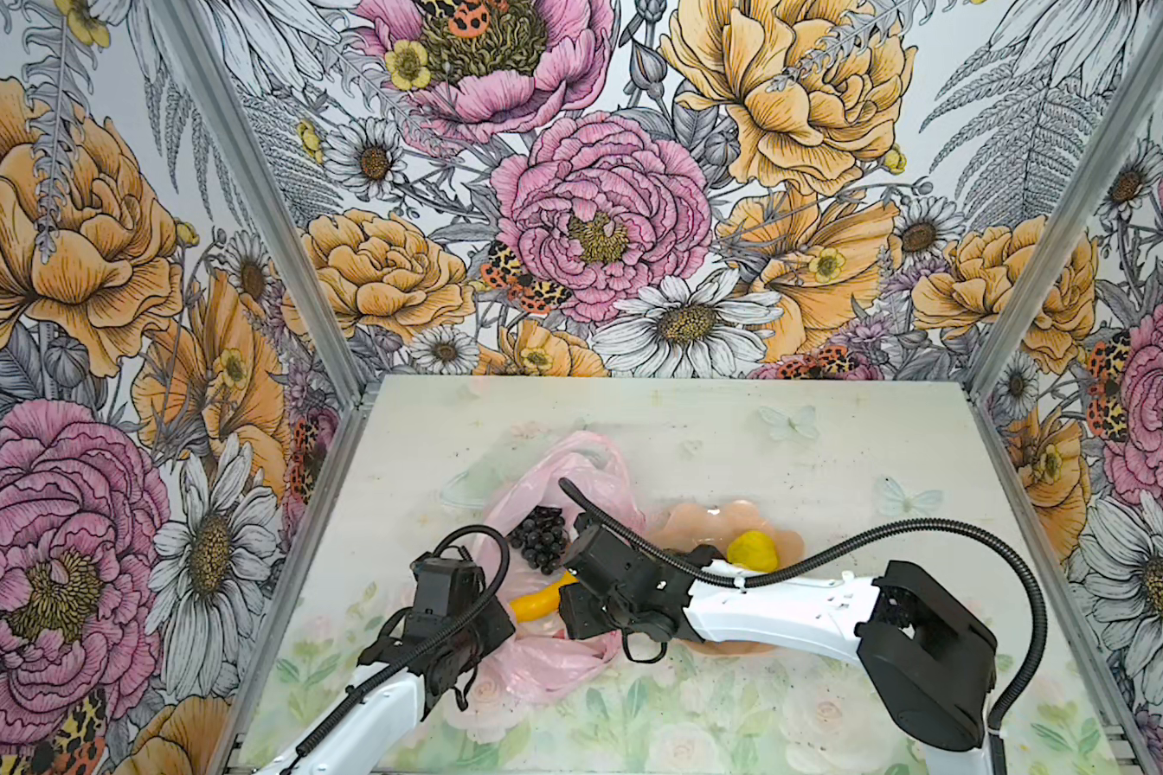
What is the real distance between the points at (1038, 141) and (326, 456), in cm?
124.6
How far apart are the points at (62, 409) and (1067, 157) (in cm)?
127.9
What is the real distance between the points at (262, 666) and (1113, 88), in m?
1.420
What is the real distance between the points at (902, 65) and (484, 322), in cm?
74.7
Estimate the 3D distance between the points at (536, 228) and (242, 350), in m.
0.463
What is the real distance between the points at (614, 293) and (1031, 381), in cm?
72.9
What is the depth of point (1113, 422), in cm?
93.5
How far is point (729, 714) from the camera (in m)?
0.861
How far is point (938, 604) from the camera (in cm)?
52.0
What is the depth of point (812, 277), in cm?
110.1
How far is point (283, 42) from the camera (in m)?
0.828
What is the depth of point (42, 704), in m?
0.624
